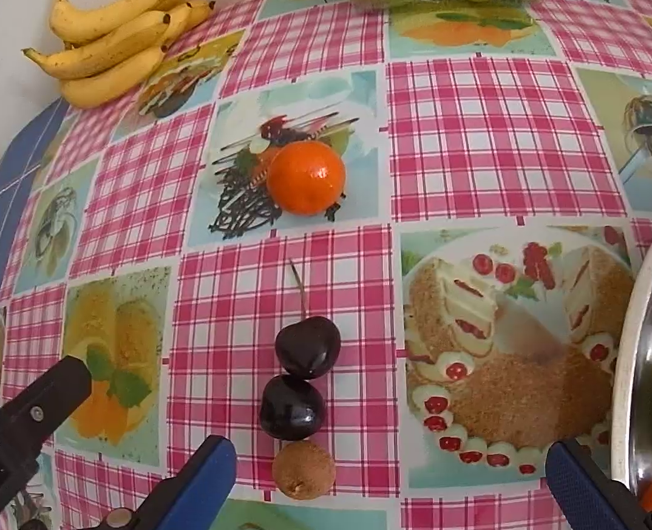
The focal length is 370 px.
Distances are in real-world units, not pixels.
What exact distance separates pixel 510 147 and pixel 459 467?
0.532 feet

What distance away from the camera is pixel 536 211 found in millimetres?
159

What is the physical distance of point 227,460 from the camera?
0.101m

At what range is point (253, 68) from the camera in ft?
0.866

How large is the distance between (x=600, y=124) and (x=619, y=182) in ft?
0.141

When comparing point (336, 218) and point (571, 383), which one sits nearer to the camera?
point (571, 383)

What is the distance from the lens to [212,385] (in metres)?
0.176

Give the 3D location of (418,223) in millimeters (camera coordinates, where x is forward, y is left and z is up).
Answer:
(174, -43, 20)

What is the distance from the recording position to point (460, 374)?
144 mm

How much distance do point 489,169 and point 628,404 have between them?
0.131 metres

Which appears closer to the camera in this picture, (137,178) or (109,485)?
(109,485)

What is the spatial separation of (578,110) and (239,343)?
0.767 ft

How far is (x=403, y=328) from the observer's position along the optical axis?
0.519 ft

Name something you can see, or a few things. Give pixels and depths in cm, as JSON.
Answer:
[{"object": "brown fruit", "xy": [303, 470], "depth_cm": 12.7}, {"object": "desk", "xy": [473, 144], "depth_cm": 18.4}]

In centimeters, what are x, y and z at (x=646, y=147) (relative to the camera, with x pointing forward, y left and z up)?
(15.3, -18.3, 8.2)

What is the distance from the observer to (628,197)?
5.80 inches

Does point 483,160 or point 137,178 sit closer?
point 483,160

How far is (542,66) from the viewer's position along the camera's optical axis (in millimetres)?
192
